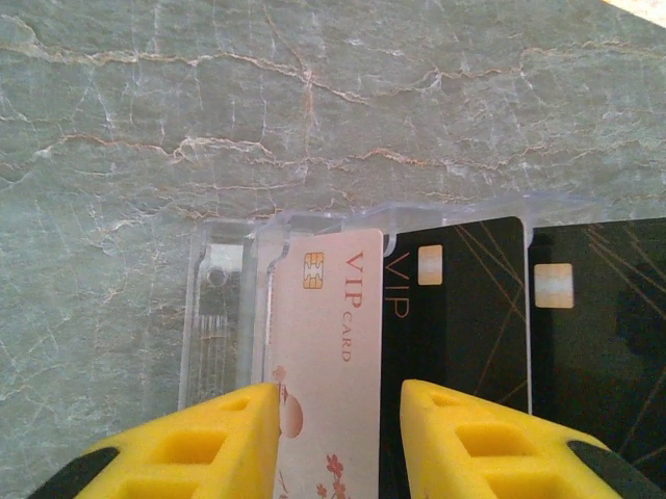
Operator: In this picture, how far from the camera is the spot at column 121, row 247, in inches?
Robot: 6 in.
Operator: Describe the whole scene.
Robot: A clear holder with several slots sits on a grey-green, stone-look surface with pale and brownish veins. One slot at the left is empty, while the others hold a pale pink card and dark cards with gold-coloured chips. Two yellow gripper fingers reach in from the bottom of the view.
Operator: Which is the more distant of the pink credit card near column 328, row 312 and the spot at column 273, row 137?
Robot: The spot at column 273, row 137.
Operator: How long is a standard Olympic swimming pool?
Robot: An Olympic swimming pool is 50 metres long.
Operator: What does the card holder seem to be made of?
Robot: It seems to be made of clear plastic.
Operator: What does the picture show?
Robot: A yellow gripper is held over a clear holder containing a pink card and black cards on a grey-green veined surface.
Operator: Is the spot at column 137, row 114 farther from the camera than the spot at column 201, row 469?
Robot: Yep.
